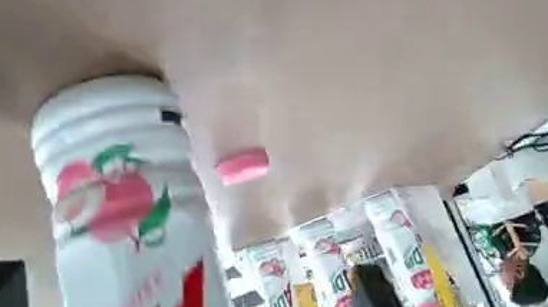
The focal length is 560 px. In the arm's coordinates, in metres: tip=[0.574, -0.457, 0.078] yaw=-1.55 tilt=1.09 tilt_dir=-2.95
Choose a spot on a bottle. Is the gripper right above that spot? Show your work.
Bottle: pixel (135, 271)
Where the gripper would land: (118, 19)
Error right in the picture ≈ -0.021 m (measured parallel to the ground, though from here the point appears right of the landing spot)
Error up in the picture ≈ -0.040 m
Picture right, in the arm's axes = (cos(yaw), sin(yaw)) = (cos(-1.55), sin(-1.55)) = (0.021, -1.000)
Picture up, in the arm's axes = (-sin(yaw), cos(yaw)) = (1.000, 0.021)
Move = error right × picture right + error up × picture up = -0.021 × (0.021, -1.000) + (-0.040) × (1.000, 0.021) = (-0.040, 0.020) m
Goal = tip + move = (0.574, -0.457) + (-0.040, 0.020) = (0.534, -0.437) m
Distance to move = √((-0.040)² + 0.020²) = 0.045 m
Lined up (within 0.02 m)? 0.045 ≥ 0.02, so no
